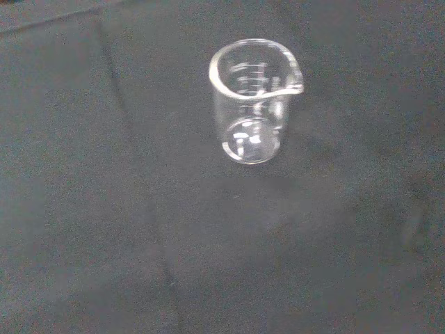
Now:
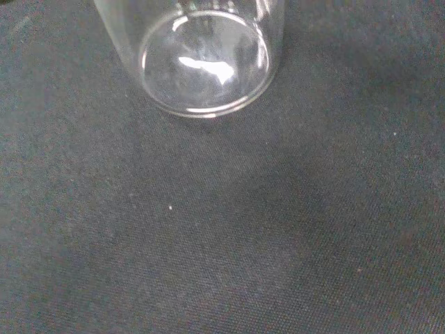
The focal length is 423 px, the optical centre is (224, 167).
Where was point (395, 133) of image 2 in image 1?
[332, 176]
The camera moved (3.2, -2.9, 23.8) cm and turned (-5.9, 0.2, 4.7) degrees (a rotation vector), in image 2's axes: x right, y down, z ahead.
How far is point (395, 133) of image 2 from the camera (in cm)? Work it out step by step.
In image 1: (332, 176)
Lens distortion: small
Corrected for the turn = (332, 176) rotated by (5.9, -0.2, -4.7) degrees = (329, 124)
Shift in x = 329 - 395 = -66 px
Pixels from centre = 329 - 224 = 105 px
Depth = (focal length * move right - pixels from centre * move ahead) / shift = (423 * 3.2 - 105 * 23.8) / (-66) = (1353.6 - 2499) / (-66) = -1145.4 / (-66) = 17.4 cm
